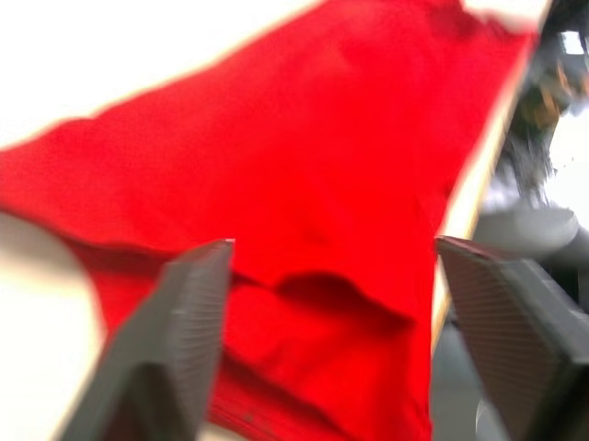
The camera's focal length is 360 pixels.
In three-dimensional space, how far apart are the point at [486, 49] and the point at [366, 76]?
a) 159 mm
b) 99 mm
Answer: a
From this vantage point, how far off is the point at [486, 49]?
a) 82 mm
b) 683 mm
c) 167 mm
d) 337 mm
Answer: d
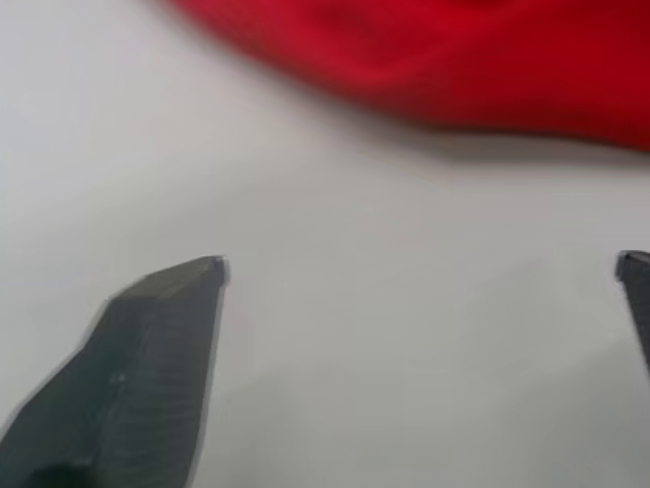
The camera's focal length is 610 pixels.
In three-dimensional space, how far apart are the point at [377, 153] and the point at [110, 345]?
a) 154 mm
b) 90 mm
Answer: b
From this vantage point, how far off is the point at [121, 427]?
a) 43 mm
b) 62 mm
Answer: b
